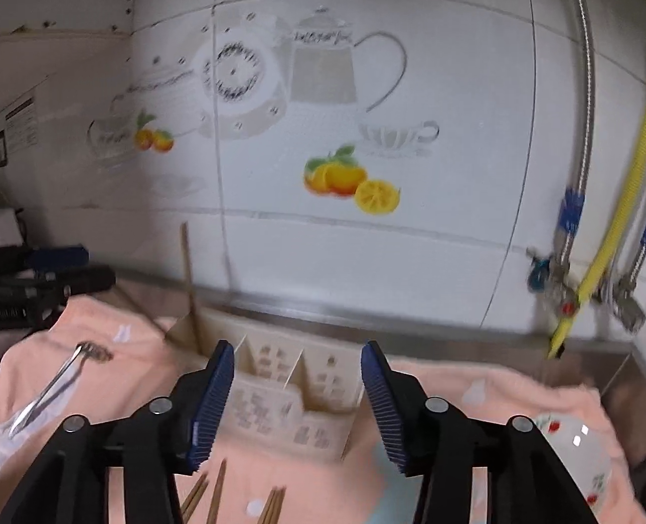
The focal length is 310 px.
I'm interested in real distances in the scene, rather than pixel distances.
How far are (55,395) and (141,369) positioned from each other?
0.536 feet

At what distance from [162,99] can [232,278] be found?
24.7 centimetres

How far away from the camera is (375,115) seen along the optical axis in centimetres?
26.3

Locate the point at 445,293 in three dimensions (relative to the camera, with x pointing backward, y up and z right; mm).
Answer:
(-334, -36, 142)

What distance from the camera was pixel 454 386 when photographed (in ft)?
1.14

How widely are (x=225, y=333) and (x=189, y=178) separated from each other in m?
0.19

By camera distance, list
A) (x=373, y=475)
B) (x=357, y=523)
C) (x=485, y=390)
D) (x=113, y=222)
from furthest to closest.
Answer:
1. (x=113, y=222)
2. (x=485, y=390)
3. (x=373, y=475)
4. (x=357, y=523)

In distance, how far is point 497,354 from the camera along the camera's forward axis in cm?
32.7

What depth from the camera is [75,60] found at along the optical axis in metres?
0.26

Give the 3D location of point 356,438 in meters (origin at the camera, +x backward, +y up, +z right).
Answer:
(-0.325, -0.212, 0.044)

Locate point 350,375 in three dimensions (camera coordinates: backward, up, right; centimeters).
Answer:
(-28.5, -11.1, 2.8)

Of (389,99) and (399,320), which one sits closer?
(389,99)

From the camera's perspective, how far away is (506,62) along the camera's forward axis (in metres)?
0.21

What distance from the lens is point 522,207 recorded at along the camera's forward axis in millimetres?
269

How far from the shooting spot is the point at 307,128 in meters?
0.28

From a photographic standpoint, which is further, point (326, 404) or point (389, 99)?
point (326, 404)

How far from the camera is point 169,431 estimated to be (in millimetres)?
66

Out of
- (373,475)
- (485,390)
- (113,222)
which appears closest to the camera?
(373,475)

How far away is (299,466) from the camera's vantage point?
0.945ft

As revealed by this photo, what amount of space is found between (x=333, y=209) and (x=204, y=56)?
0.729 feet

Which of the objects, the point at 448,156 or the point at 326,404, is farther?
the point at 326,404

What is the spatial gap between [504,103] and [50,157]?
66.1 centimetres

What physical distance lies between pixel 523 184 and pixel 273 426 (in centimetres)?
34.7
